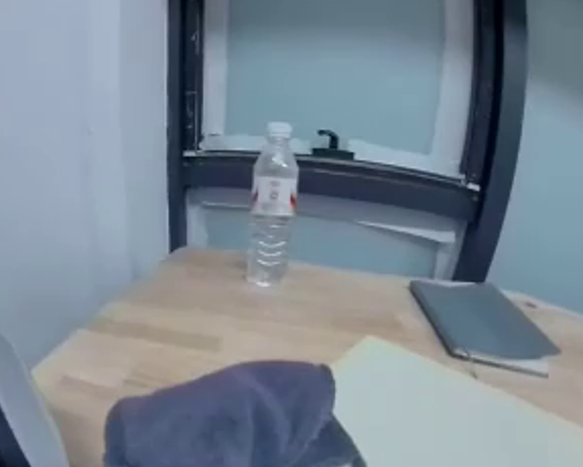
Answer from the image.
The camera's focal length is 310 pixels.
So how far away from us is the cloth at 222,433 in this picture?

about 8.5 centimeters

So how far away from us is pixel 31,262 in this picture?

about 69.0 centimeters

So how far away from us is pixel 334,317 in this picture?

about 39.4 centimeters

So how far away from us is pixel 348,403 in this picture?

about 16.2 centimeters

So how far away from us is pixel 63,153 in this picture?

about 62.7 centimeters

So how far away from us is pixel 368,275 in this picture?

about 58.9 centimeters

